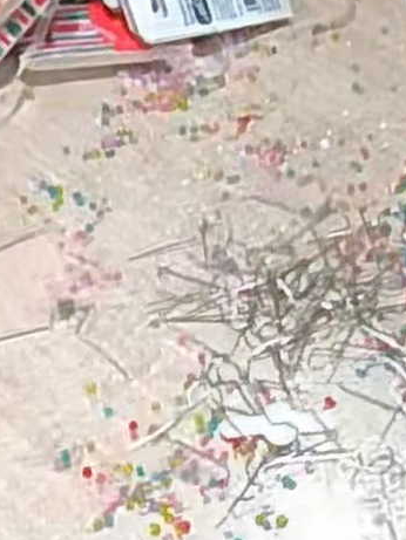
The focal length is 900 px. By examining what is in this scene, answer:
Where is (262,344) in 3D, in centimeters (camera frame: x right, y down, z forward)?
(1.7, 2.1, 25.2)

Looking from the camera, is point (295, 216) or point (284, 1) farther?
point (284, 1)

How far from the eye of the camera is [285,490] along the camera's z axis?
22.8 centimetres

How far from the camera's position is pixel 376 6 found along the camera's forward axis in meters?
0.333

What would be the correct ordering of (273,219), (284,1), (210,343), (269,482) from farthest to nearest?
(284,1) > (273,219) > (210,343) > (269,482)

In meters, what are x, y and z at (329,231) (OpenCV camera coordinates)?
(0.039, -0.012, 0.275)

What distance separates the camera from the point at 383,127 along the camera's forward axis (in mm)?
298

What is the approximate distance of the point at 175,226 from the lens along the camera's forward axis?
278 mm

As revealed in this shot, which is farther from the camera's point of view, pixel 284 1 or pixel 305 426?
pixel 284 1

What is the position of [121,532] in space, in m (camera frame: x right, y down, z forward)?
(-0.020, 0.065, 0.225)

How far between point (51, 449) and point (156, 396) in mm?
30

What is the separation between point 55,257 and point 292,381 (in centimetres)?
8.2

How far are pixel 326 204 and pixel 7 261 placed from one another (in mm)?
99

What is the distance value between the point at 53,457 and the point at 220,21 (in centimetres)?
16.5

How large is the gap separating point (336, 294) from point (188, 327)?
0.044 metres

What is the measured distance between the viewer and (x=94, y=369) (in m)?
0.252

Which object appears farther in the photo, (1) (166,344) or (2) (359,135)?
(2) (359,135)

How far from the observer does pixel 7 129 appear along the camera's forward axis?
1.005ft

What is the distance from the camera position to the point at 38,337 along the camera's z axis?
0.848 feet

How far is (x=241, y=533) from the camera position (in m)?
0.222

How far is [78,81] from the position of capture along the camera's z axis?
1.032 feet

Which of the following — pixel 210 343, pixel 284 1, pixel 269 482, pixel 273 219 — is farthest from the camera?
pixel 284 1

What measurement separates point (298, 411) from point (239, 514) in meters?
0.032
